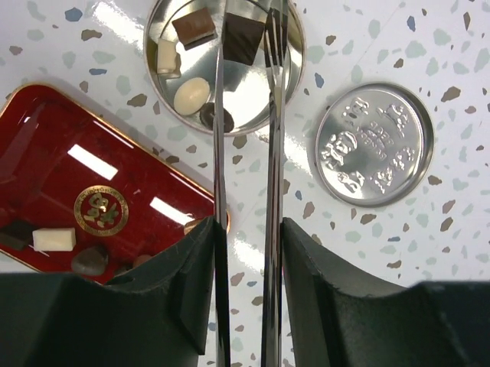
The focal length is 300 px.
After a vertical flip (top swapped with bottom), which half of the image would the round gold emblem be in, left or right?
left
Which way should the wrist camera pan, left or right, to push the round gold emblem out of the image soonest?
right
